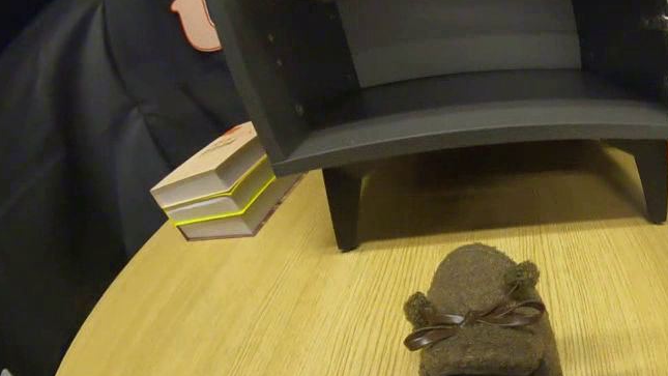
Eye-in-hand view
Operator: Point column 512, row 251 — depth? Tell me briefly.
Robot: Point column 512, row 251 has a depth from the camera of 25.2 centimetres.
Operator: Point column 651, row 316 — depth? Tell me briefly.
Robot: Point column 651, row 316 has a depth from the camera of 13.7 centimetres.
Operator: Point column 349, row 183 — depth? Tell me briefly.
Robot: Point column 349, row 183 has a depth from the camera of 31.3 centimetres.
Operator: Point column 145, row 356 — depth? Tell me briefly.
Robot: Point column 145, row 356 has a depth from the camera of 29.9 centimetres.
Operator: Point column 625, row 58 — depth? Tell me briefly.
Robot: Point column 625, row 58 has a depth from the camera of 24.2 centimetres.
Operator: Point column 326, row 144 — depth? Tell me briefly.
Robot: Point column 326, row 144 has a depth from the camera of 27.5 centimetres.
